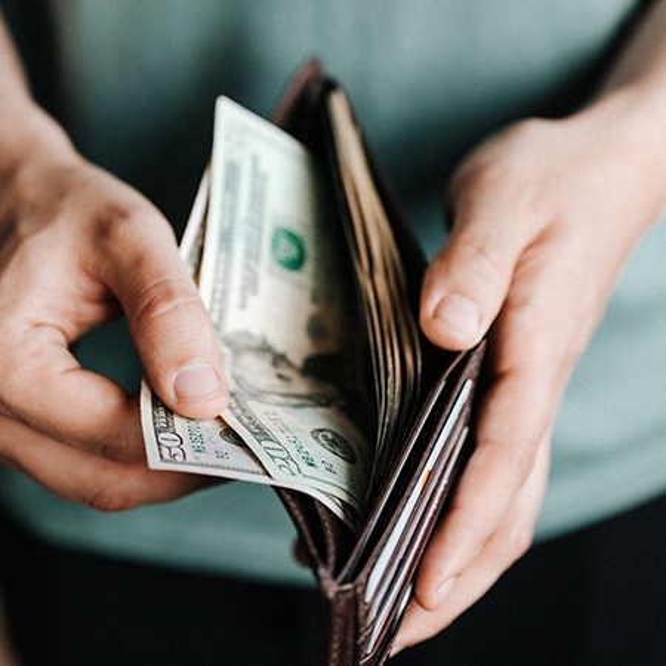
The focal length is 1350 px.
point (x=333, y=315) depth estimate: 49 centimetres.
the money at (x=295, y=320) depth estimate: 49 centimetres.
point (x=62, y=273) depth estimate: 43 centimetres.
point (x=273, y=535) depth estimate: 56 centimetres.
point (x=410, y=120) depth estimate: 53 centimetres.
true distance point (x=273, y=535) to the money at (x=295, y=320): 11 centimetres.
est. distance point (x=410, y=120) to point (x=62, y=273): 17 centimetres.
